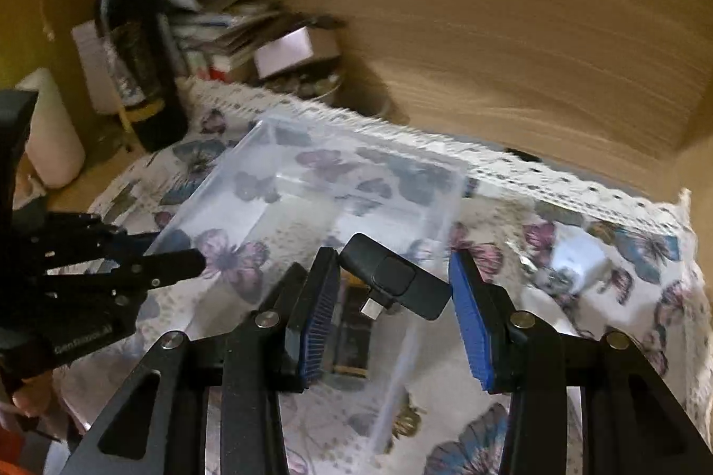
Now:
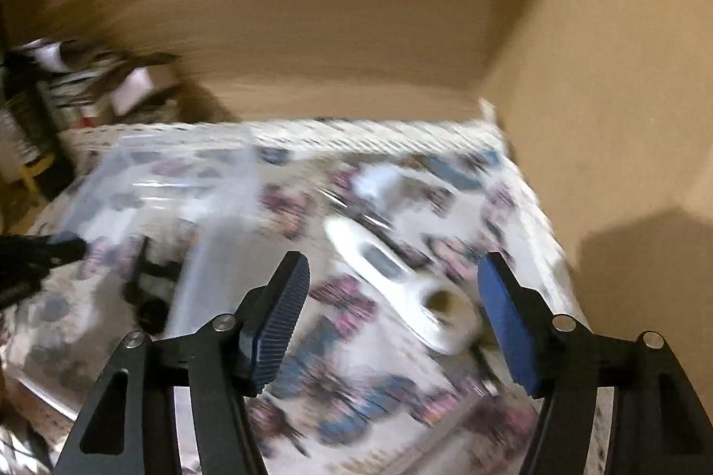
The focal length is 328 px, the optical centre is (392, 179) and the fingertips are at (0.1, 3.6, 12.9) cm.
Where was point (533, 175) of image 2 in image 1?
[712, 286]
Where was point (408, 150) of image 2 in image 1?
[599, 216]
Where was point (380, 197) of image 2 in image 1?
[583, 277]
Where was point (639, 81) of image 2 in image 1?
out of view
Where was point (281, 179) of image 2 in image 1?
[469, 218]
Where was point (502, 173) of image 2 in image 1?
[681, 271]
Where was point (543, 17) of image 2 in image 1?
out of view
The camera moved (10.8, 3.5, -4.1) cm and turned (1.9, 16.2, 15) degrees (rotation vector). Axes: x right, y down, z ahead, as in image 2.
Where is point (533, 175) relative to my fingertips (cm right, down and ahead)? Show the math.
Match in image 1: (712, 286)
Lens distortion: too large to triangulate
Estimated depth ≈ 27.8 cm
Right of the camera ≈ 12.9 cm
Down from the camera ≈ -0.4 cm
From the fingertips = (right, down, depth) - fingertips = (12.9, -0.4, 27.8) - (0.1, 3.6, 12.9) = (12.8, -4.0, 14.9) cm
Between the fingers? no
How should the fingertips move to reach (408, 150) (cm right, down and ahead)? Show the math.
Match in image 1: (599, 216)
Lens distortion: too large to triangulate
Estimated depth ≈ 36.6 cm
Right of the camera = (x - centre x) · depth / focal length = (408 - 392) · 36.6 / 328 = 1.8 cm
Down from the camera = (y - centre y) · depth / focal length = (150 - 179) · 36.6 / 328 = -3.2 cm
From the fingertips = (right, down, depth) - fingertips = (1.8, -3.2, 36.6) - (0.1, 3.6, 12.9) = (1.7, -6.8, 23.7) cm
Between the fingers? no
